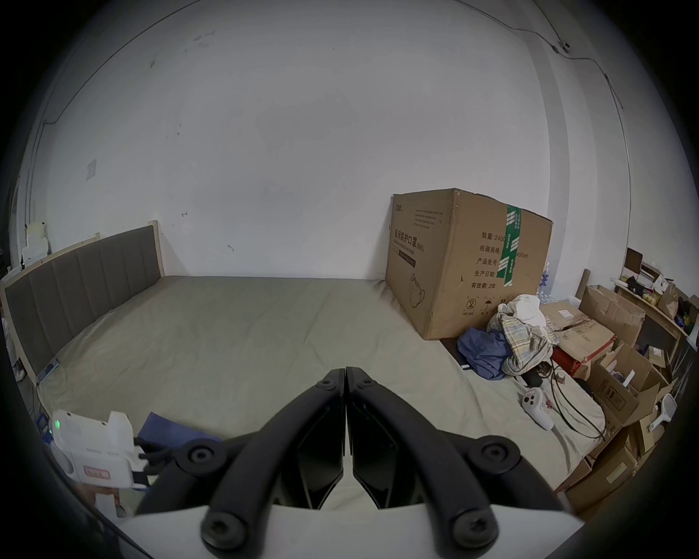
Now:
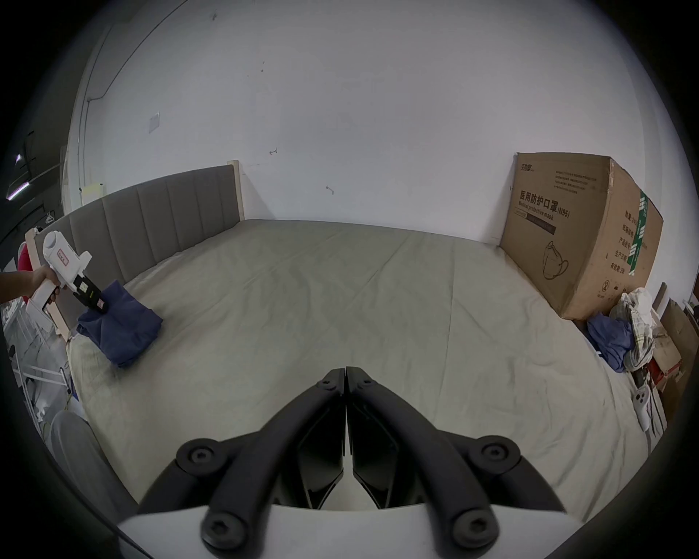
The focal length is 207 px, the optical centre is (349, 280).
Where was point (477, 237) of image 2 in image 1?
[361, 275]
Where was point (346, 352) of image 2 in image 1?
[216, 383]
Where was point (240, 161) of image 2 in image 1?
[159, 221]
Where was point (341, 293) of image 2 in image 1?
[222, 342]
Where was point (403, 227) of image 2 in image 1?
[295, 275]
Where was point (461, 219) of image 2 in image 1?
[344, 262]
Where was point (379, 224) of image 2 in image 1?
[274, 275]
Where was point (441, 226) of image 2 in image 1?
[328, 270]
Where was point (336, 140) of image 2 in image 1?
[233, 203]
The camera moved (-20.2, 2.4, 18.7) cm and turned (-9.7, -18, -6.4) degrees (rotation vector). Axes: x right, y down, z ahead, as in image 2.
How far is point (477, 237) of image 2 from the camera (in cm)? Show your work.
Same point in image 1: (361, 275)
Lens distortion: too large to triangulate
Estimated depth ≈ 93.7 cm
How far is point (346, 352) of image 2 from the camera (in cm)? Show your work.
Same point in image 1: (216, 383)
Lens distortion: too large to triangulate
Estimated depth ≈ 33.8 cm
